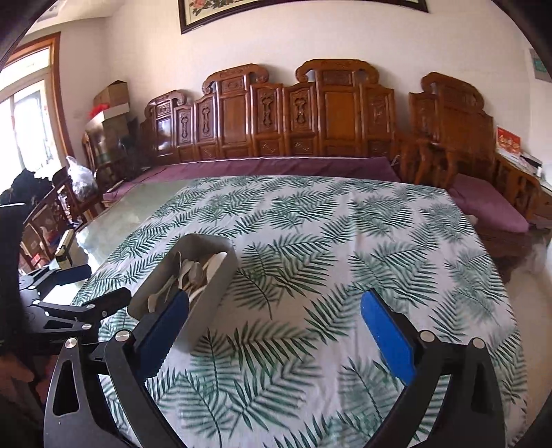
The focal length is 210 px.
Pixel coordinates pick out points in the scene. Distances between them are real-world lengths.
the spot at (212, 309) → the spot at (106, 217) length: 73.1 centimetres
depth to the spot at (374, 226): 44.2 centimetres
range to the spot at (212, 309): 30.2 centimetres
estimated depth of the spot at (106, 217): 67.7 centimetres
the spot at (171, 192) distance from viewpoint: 74.7 centimetres
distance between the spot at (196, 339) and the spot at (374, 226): 41.6 centimetres
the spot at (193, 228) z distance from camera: 51.8 centimetres
